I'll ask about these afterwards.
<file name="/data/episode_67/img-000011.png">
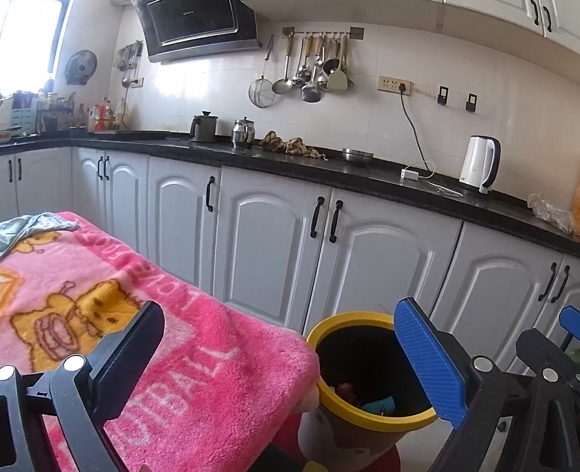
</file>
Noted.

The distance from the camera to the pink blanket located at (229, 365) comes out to 0.295 meters.
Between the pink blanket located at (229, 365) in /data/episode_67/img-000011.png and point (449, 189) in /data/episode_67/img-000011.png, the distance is 0.915 meters.
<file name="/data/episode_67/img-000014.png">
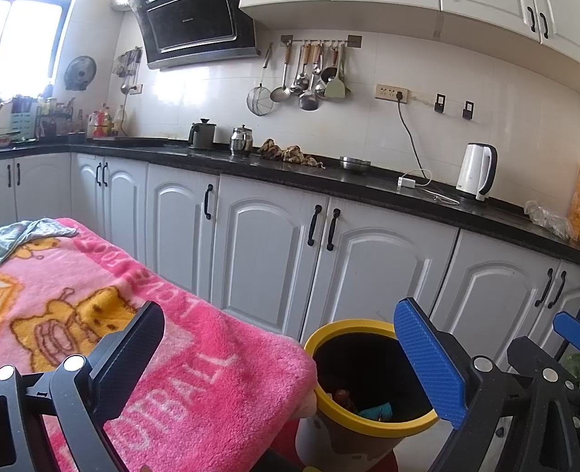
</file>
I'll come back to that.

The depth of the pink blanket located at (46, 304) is 0.309 meters.
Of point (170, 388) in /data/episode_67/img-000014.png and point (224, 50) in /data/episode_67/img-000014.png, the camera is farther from point (224, 50) in /data/episode_67/img-000014.png.
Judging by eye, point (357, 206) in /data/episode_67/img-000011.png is 0.791 meters from the camera.
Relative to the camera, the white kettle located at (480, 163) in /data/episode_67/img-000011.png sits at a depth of 0.904 meters.
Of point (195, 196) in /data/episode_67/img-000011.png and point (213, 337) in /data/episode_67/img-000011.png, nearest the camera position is point (213, 337) in /data/episode_67/img-000011.png.
